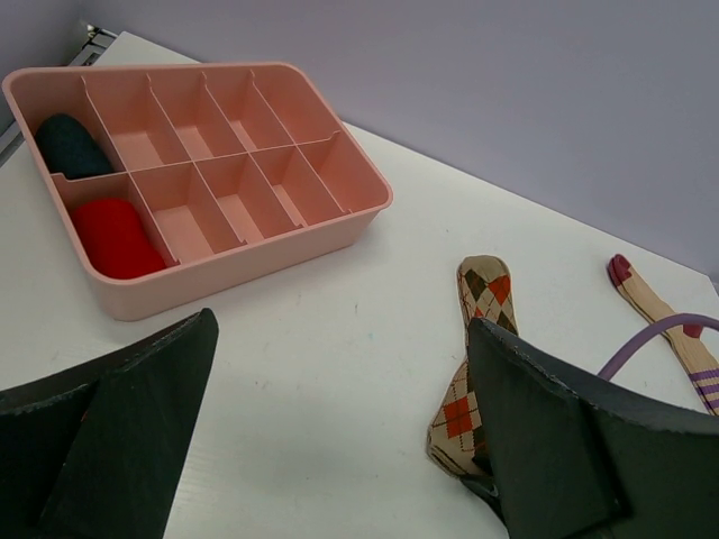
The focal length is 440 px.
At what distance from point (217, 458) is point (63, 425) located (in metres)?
0.31

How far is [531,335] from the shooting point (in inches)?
22.39

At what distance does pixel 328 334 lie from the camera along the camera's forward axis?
17.76 inches

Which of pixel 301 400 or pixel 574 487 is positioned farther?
pixel 301 400

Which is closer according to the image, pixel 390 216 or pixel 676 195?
pixel 390 216

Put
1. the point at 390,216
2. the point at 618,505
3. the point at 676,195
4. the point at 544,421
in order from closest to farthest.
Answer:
the point at 618,505
the point at 544,421
the point at 390,216
the point at 676,195

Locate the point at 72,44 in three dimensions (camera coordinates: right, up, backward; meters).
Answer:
(-0.372, 0.298, -0.567)

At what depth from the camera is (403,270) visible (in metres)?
0.54

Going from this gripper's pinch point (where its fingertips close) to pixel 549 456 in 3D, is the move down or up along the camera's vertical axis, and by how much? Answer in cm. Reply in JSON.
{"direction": "down", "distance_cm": 1.9}

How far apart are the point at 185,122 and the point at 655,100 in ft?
1.99

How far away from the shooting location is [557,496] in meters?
0.08

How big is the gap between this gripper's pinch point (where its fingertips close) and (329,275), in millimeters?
343

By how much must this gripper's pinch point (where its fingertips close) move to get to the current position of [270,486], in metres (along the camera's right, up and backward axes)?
(-0.066, -0.157, -0.207)

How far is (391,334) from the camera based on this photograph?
0.48 metres

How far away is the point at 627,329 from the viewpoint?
656mm

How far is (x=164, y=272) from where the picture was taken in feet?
1.09

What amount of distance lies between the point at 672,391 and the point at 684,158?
0.34 metres

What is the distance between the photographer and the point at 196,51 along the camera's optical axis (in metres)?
0.60

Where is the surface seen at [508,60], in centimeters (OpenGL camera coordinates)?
(19.4, 27.4, -56.2)

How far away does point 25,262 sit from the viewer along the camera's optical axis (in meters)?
0.37

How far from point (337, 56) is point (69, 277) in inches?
16.64

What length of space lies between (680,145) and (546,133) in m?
0.19

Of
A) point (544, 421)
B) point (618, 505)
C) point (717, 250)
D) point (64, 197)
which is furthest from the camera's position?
point (717, 250)

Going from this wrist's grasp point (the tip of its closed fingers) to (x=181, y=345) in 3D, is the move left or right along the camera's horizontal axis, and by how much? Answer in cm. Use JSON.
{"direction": "left", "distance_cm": 4.3}

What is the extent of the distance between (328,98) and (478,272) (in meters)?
0.33

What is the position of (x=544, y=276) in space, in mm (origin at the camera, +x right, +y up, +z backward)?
(274, -6, -644)
